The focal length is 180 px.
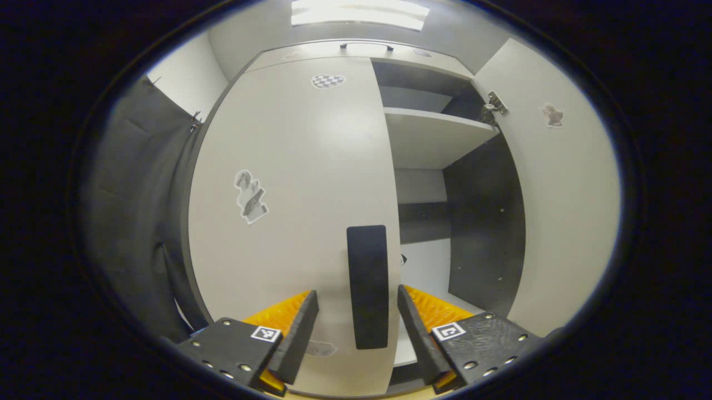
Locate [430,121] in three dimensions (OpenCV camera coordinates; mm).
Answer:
(121, -147, 239)

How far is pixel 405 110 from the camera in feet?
0.743

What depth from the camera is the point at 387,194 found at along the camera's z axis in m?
0.166

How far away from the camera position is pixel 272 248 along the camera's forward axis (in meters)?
0.151

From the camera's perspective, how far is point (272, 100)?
0.184 meters

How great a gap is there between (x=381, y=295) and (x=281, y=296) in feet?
0.319

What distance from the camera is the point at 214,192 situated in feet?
0.513

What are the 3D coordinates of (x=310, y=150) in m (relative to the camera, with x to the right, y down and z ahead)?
(-0.045, -0.060, 0.170)

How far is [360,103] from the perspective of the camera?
7.32 inches

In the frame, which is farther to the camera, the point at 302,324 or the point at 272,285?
the point at 272,285

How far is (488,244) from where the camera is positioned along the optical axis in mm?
292

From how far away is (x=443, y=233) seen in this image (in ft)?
1.518

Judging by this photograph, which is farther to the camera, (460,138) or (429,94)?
(429,94)

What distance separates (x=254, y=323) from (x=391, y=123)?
315 millimetres

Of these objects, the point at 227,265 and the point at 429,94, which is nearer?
the point at 227,265

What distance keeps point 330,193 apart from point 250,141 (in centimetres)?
12.3

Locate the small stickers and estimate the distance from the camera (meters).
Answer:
[251, 196], 0.158 meters

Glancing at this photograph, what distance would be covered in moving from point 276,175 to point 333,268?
0.116 meters
